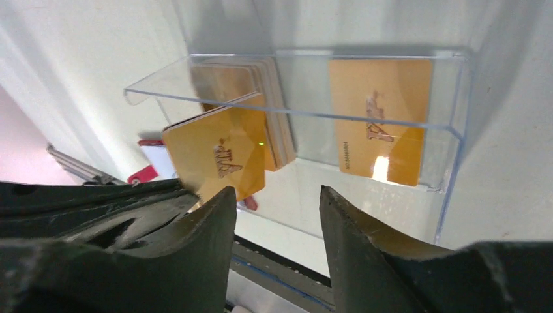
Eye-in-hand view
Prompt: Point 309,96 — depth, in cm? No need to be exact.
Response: ~19 cm.

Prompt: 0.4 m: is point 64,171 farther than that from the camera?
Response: Yes.

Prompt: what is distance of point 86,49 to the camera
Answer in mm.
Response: ~301 mm.

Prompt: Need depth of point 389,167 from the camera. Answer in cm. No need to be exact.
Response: ~18 cm.

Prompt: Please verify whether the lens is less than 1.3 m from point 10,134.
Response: Yes.

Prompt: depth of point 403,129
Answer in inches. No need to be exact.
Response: ~6 in.

